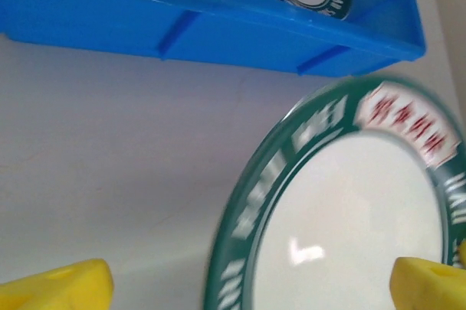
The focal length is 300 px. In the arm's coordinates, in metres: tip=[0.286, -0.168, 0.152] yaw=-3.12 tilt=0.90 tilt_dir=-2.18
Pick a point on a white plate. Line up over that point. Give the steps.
White plate: at (362, 181)
Where the gripper would land: (233, 271)
Gap right in the image ≈ 0.072 m
Gap up in the image ≈ 0.036 m
Image right, in the arm's axes = (cos(yaw), sin(yaw)) = (cos(-3.12), sin(-3.12)) = (-1.000, -0.022)
Image up, in the arm's axes = (-sin(yaw), cos(yaw)) = (0.022, -1.000)
Move = gap right * image right + gap up * image up = 0.072 * (-1.000, -0.022) + 0.036 * (0.022, -1.000) = (-0.071, -0.038) m
New position = tip + move = (0.286, -0.168) + (-0.071, -0.038) = (0.215, -0.206) m
Length of the move = sqrt((-0.071)^2 + (-0.038)^2) = 0.081 m
Lined up before moving (within 0.02 m)? 0.081 >= 0.02, so no
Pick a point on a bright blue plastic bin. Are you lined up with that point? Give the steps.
Bright blue plastic bin: at (198, 20)
Where the gripper would land: (233, 271)
Gap right in the image ≈ 0.008 m, ignoring height (the point only appears left of the landing spot because of the viewpoint)
Gap up in the image ≈ 0.134 m
Image right, in the arm's axes = (cos(yaw), sin(yaw)) = (cos(-3.12), sin(-3.12)) = (-1.000, -0.022)
Image up, in the arm's axes = (-sin(yaw), cos(yaw)) = (0.022, -1.000)
Move = gap right * image right + gap up * image up = 0.008 * (-1.000, -0.022) + 0.134 * (0.022, -1.000) = (-0.005, -0.134) m
New position = tip + move = (0.286, -0.168) + (-0.005, -0.134) = (0.281, -0.302) m
Length of the move = sqrt((-0.005)^2 + (-0.134)^2) = 0.134 m
Lined up (within 0.02 m)? 0.134 >= 0.02, so no
